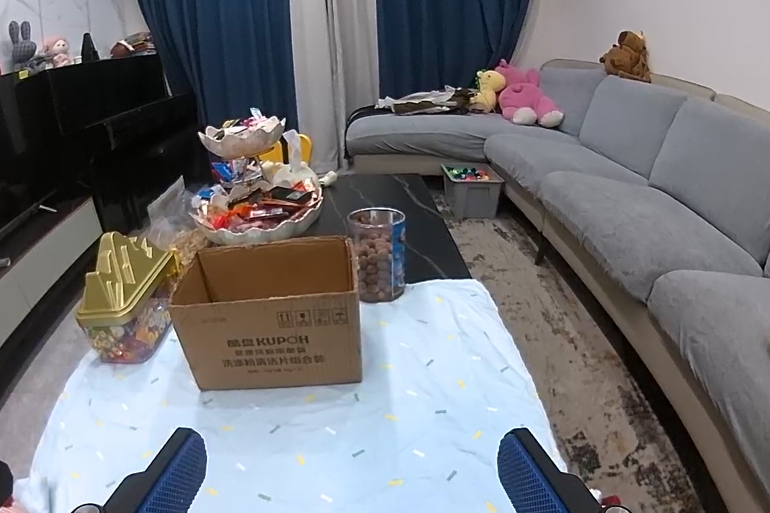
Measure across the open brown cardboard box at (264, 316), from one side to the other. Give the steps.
Actual size ~ 20.7 cm
Edges: (260, 245), (270, 388)
Size in pixels = sqrt((270 - 260)**2 + (388 - 245)**2) = 143 px
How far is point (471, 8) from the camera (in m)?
2.115
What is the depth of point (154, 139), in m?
2.043
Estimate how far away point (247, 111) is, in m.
2.473
